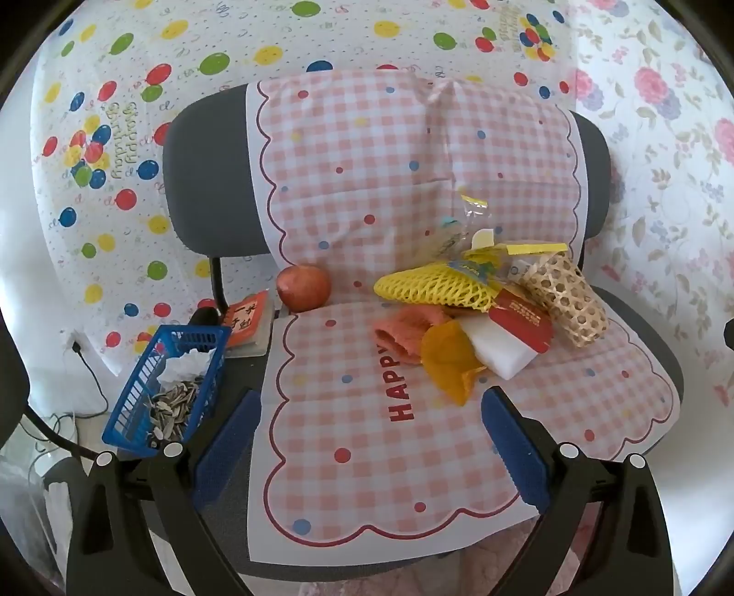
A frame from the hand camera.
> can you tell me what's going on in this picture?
a gripper is facing a dark chair draped with a pink checked cloth, with a round reddish fruit, a yellow net and some other bits on the seat and a blue basket beside them.
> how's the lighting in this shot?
fairly bright and even
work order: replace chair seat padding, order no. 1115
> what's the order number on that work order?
1115
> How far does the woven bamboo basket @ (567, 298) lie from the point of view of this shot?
0.300 m
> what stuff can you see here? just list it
chair, checked cloth, red fruit, yellow net, woven tan item, orange and pink crumpled pieces, white block with red label, blue basket, orange book, gripper
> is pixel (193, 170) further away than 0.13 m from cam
yes
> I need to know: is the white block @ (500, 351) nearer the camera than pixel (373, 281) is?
yes
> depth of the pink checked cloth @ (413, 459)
0.225 m
